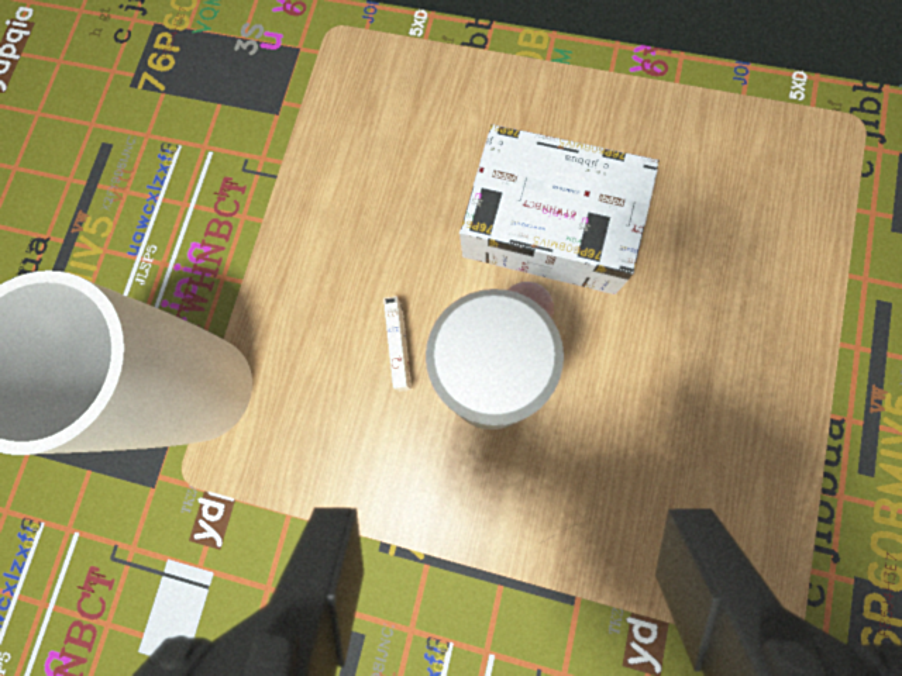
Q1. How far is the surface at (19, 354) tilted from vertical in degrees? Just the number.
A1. 0

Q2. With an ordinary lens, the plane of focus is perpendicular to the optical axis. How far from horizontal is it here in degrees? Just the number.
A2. 11

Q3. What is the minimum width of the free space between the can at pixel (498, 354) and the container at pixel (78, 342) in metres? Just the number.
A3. 0.124

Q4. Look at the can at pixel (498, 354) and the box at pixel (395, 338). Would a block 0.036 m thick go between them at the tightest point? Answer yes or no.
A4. no

